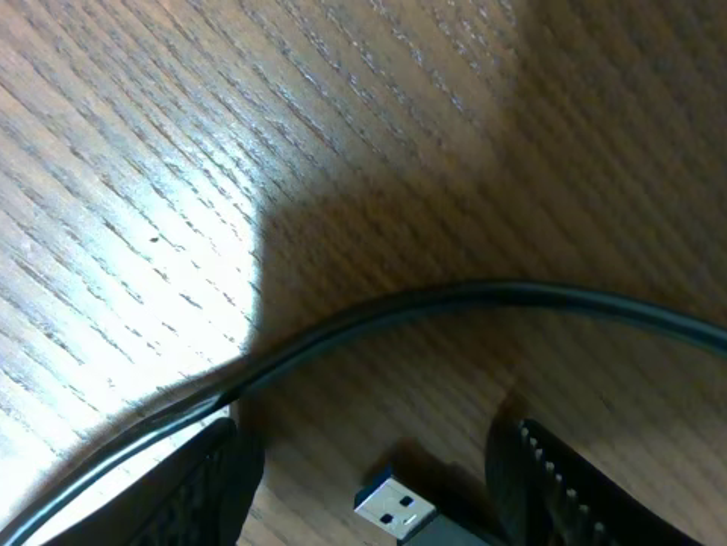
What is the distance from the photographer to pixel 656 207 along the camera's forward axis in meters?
0.080

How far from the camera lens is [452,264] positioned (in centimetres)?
8.5

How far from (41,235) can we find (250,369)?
4.3 cm

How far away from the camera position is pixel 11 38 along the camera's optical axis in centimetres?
7.7

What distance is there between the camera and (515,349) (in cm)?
8.9

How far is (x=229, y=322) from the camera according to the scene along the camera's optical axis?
0.091 m

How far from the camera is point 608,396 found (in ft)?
0.300

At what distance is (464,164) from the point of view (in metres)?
0.079

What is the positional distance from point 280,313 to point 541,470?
50 mm

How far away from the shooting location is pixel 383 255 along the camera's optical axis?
0.278 ft

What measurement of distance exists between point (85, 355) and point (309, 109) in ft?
0.207

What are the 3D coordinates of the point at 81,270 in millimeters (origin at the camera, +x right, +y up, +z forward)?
(-50, 0, 89)

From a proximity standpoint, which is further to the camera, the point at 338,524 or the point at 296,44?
the point at 338,524

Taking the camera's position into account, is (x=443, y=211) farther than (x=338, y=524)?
No

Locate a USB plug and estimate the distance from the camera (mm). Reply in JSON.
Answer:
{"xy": [396, 508], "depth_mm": 100}

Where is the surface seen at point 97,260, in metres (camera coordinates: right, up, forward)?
(-0.047, 0.002, 0.088)

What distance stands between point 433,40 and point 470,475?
0.266 feet
